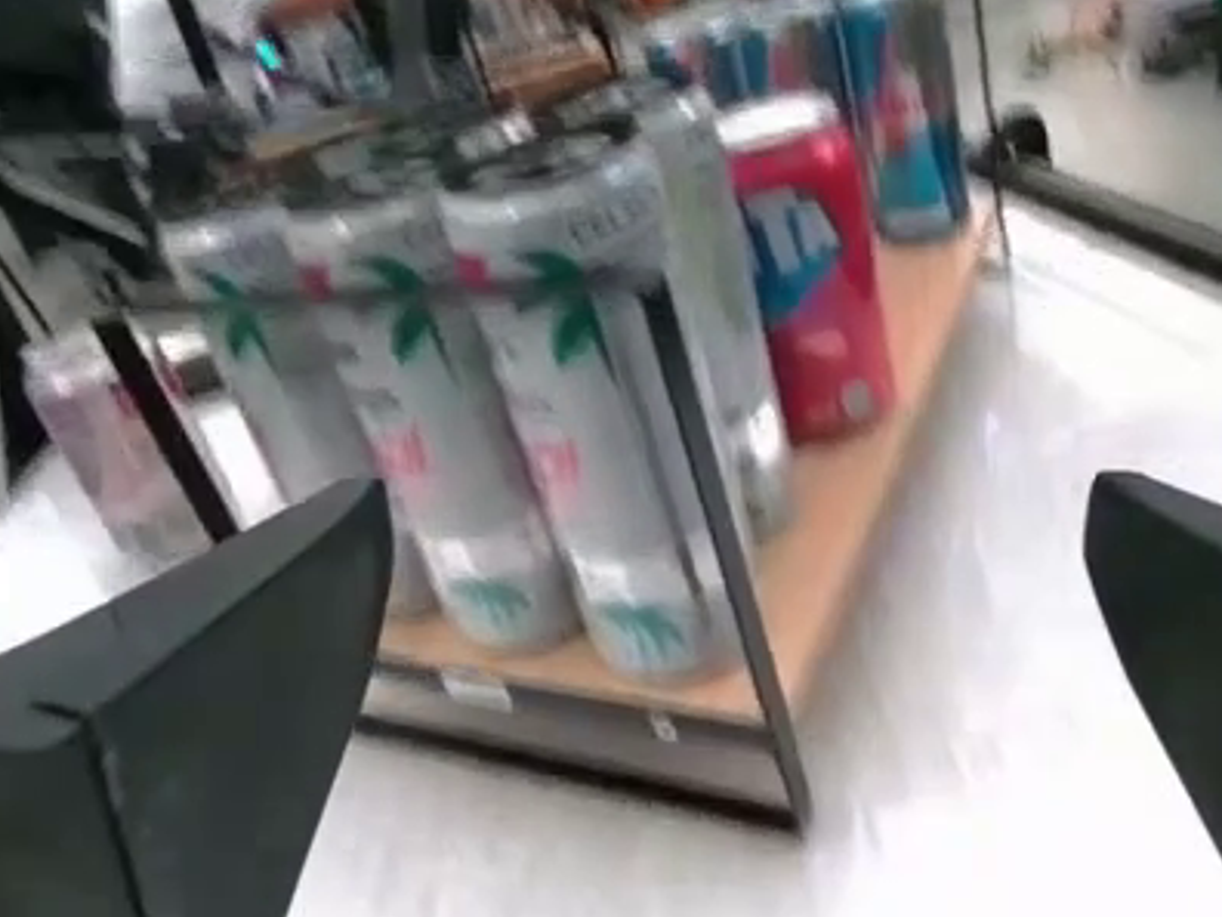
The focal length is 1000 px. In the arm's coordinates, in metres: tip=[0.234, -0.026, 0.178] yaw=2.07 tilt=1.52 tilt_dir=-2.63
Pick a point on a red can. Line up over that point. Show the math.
Red can: at (785, 134)
Where the gripper would land: below the image
Gap right in the image ~ 0.031 m
Gap up in the image ~ 0.270 m
Image right, in the arm's axes = (cos(yaw), sin(yaw)) = (cos(2.07), sin(2.07)) = (-0.479, 0.878)
Image up, in the arm's axes = (-sin(yaw), cos(yaw)) = (-0.878, -0.479)
Move = gap right * image right + gap up * image up = 0.031 * (-0.479, 0.878) + 0.270 * (-0.878, -0.479) = (-0.252, -0.102) m
Target = tip + move = (0.234, -0.026) + (-0.252, -0.102) = (-0.018, -0.128) m
Length of the move = sqrt((-0.252)**2 + (-0.102)**2) = 0.272 m
Lined up before moving (within 0.02 m)? 0.272 >= 0.02, so no
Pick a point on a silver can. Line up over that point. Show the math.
Silver can: at (550, 211)
Where the gripper would land: below the image
Gap right in the image ~ -0.035 m
Gap up in the image ~ 0.133 m
Image right, in the arm's axes = (cos(yaw), sin(yaw)) = (cos(2.07), sin(2.07)) = (-0.479, 0.878)
Image up, in the arm's axes = (-sin(yaw), cos(yaw)) = (-0.878, -0.479)
Move = gap right * image right + gap up * image up = -0.035 * (-0.479, 0.878) + 0.133 * (-0.878, -0.479) = (-0.100, -0.094) m
Target = tip + move = (0.234, -0.026) + (-0.100, -0.094) = (0.134, -0.120) m
Length of the move = sqrt((-0.100)**2 + (-0.094)**2) = 0.137 m
Lined up before moving (within 0.02 m)? 0.137 >= 0.02, so no
